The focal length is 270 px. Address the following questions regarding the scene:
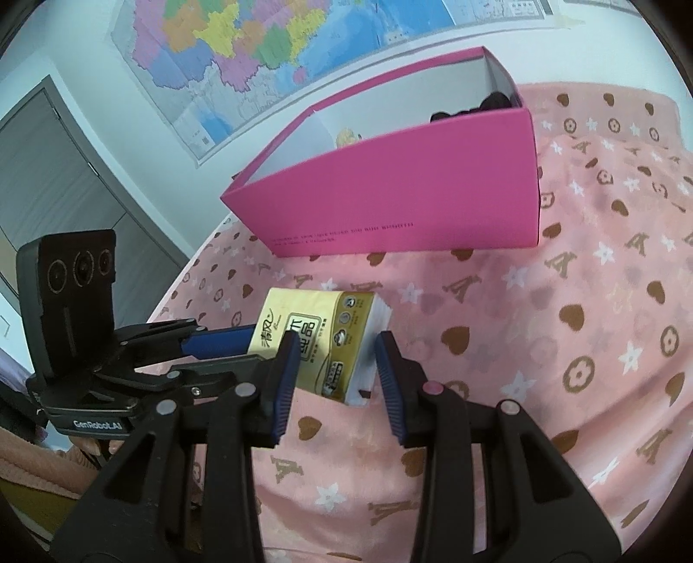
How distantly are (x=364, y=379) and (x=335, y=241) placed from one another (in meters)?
0.156

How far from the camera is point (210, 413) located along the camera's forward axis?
6.9 cm

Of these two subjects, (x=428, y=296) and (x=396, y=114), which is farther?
(x=396, y=114)

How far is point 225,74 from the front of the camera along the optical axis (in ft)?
1.350

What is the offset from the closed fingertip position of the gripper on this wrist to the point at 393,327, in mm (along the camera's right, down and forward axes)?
(39, 2, 51)

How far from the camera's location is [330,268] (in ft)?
0.853

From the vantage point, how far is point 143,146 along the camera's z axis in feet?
2.535

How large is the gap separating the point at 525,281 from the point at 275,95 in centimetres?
50.7

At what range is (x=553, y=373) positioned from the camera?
0.099 meters

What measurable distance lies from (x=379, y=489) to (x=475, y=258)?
167 mm

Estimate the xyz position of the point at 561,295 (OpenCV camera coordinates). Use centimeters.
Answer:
(14.1, 1.4, 12.2)

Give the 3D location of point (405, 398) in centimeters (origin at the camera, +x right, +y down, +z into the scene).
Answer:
(2.2, 3.9, 7.4)

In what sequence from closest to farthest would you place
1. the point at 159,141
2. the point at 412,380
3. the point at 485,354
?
the point at 412,380
the point at 485,354
the point at 159,141

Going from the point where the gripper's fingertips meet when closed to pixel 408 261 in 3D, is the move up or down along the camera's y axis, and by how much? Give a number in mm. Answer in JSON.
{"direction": "up", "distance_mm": 45}

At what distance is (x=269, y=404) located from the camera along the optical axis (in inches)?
2.84

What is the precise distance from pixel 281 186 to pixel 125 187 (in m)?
1.432

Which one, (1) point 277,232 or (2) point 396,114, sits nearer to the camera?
(1) point 277,232

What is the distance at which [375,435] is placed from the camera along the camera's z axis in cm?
13.3

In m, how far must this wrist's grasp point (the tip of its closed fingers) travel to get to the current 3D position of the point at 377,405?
0.054

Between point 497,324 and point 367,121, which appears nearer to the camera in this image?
point 497,324

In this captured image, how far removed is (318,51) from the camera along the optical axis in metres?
0.319

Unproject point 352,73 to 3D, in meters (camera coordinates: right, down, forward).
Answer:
(0.027, -0.315, 0.338)

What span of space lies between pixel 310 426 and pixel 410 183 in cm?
17.4

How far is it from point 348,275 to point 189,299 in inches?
11.64

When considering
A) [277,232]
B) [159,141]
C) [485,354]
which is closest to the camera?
[485,354]

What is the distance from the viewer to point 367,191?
0.183 m

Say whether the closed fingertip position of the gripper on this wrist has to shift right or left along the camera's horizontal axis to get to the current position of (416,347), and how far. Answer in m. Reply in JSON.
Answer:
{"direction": "right", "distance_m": 0.050}
